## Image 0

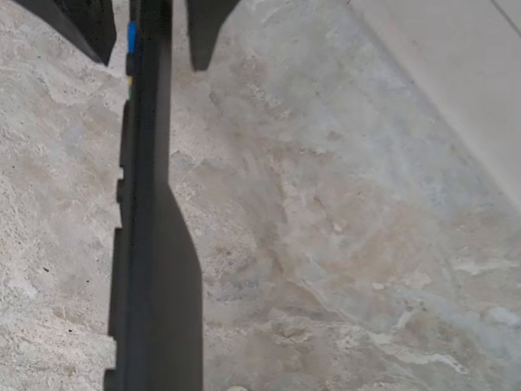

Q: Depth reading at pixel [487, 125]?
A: 50.0cm
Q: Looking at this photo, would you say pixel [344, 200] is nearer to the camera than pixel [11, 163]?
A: Nope
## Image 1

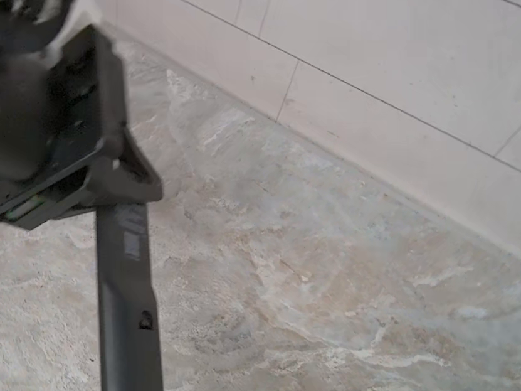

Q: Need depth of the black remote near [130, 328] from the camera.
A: 21.8cm
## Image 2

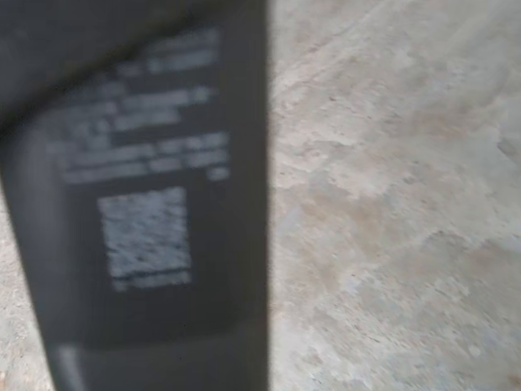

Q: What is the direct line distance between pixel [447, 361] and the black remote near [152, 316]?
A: 21.2cm
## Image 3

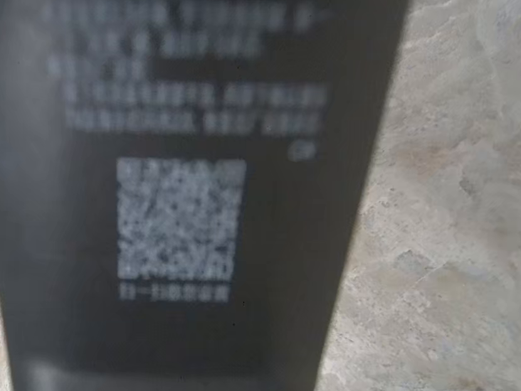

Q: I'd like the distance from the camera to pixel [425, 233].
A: 30.9cm
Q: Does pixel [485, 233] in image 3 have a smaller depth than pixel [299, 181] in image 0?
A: Yep
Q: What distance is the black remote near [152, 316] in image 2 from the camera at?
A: 6.9cm
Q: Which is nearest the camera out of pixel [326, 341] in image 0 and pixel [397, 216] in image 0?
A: Pixel [326, 341] in image 0
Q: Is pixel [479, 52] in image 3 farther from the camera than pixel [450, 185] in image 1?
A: Nope
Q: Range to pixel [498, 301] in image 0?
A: 43.3cm
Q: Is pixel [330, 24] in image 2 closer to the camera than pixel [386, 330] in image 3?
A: Nope
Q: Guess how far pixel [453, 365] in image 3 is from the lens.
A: 26.9cm
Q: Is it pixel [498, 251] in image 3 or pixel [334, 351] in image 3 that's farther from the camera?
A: Pixel [498, 251] in image 3
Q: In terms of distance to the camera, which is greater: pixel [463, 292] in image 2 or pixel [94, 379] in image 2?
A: Pixel [463, 292] in image 2
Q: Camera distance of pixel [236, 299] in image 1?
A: 42.6cm
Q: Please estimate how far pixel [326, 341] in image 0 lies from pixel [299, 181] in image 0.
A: 12.2cm
